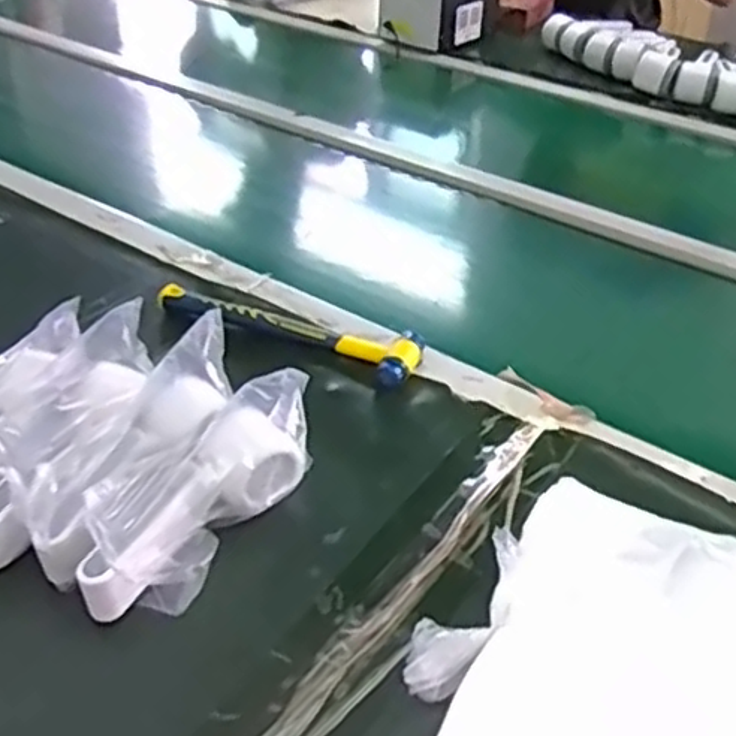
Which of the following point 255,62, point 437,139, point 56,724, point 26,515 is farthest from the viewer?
point 255,62

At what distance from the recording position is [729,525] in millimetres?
583

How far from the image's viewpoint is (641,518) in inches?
20.78

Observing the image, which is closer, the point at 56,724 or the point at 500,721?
the point at 500,721

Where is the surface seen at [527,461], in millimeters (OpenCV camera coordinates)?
(116, 68, 637)

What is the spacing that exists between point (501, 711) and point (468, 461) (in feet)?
0.745

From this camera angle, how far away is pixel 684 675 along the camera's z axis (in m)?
0.469

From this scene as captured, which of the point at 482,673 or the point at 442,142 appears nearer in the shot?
the point at 482,673

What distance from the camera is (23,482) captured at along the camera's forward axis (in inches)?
21.43

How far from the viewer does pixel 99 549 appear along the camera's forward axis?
528 mm

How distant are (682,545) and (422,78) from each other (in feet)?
3.560

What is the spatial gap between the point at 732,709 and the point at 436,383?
13.61 inches

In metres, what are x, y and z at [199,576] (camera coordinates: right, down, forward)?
(-0.103, 0.127, 0.552)

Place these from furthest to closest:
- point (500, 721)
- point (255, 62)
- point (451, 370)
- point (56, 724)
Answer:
point (255, 62) → point (451, 370) → point (56, 724) → point (500, 721)

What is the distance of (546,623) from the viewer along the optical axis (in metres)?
0.483

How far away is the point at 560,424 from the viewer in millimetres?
683

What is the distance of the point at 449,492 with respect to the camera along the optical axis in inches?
24.72

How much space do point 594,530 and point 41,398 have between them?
0.368 metres

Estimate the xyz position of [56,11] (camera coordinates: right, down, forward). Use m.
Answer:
(-0.822, -0.942, 2.298)

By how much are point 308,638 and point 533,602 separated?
0.139m

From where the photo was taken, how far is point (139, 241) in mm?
918

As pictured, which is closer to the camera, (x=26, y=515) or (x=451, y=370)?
(x=26, y=515)

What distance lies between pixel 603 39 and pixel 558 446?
91.1 cm
